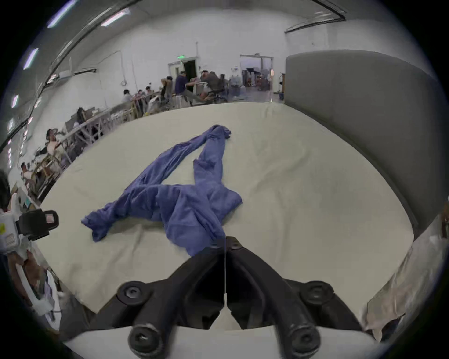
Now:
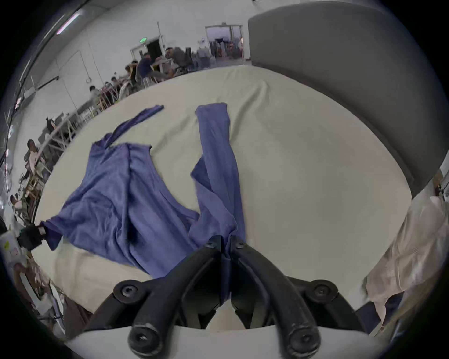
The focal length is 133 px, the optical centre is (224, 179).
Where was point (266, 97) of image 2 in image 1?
[304, 147]
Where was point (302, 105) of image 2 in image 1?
[333, 159]
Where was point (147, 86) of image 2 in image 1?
[179, 105]
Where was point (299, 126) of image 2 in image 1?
[332, 181]
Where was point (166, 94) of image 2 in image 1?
[208, 122]
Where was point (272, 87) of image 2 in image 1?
[307, 136]
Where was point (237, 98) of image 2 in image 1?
[280, 144]
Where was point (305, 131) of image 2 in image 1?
[336, 186]
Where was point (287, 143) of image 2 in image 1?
[323, 198]
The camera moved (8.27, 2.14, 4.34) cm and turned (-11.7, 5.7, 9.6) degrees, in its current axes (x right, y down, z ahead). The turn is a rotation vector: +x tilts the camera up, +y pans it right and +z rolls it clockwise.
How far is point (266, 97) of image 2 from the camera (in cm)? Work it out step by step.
Match in image 1: (304, 147)
Lens distortion: too large to triangulate
Depth ≈ 36.3 cm
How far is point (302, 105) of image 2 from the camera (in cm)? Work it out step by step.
Match in image 1: (333, 159)
Lens distortion: too large to triangulate
Depth ≈ 32.0 cm
